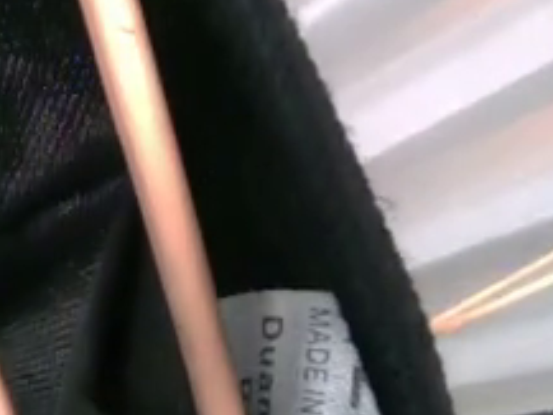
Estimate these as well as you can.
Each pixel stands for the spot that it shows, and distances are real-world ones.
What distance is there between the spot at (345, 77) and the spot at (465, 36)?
Looks like 0.7 feet.

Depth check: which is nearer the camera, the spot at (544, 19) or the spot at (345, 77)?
The nearer one is the spot at (544, 19).

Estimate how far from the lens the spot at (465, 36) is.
Looks like 3.8 feet.

